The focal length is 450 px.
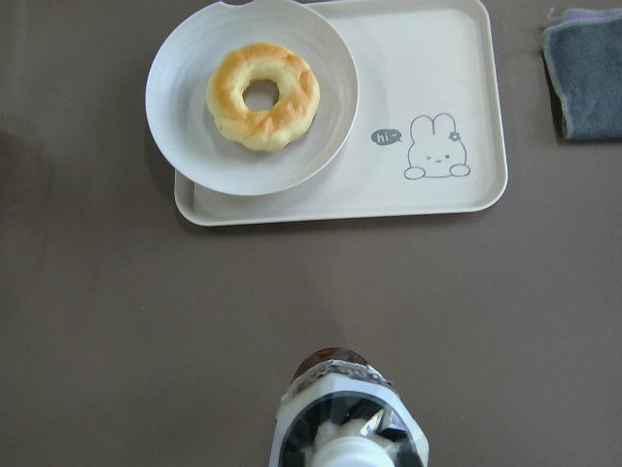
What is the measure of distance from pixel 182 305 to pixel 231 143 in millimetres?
160

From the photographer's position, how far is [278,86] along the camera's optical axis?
1.390 feet

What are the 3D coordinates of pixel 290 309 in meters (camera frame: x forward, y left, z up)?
(0.409, 0.020, -0.071)

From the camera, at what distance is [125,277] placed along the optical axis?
43.0 cm

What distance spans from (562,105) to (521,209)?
4.06 inches

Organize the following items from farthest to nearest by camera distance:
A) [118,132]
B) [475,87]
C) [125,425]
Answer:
[118,132]
[475,87]
[125,425]

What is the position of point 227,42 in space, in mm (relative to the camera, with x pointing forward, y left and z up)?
(449, 84, 190)

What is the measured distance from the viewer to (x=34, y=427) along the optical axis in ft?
1.35

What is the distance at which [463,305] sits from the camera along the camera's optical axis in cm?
39.5

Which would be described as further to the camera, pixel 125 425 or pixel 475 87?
pixel 475 87

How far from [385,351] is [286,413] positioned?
223 millimetres

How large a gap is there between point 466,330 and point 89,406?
34.5cm

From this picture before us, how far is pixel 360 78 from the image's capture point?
0.44 metres

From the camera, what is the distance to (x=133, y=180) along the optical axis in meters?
0.45

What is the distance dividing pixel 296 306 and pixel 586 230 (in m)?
0.27

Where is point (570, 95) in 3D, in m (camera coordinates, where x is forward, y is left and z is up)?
(0.412, -0.238, 0.125)

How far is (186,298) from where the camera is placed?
1.380ft

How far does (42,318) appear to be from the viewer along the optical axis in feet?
1.41

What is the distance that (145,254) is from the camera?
1.420 feet

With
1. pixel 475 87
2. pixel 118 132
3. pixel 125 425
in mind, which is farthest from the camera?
pixel 118 132

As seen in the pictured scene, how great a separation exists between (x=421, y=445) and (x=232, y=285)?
0.27 meters

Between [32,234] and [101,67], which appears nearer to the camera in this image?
[32,234]

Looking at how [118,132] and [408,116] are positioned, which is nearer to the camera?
[408,116]
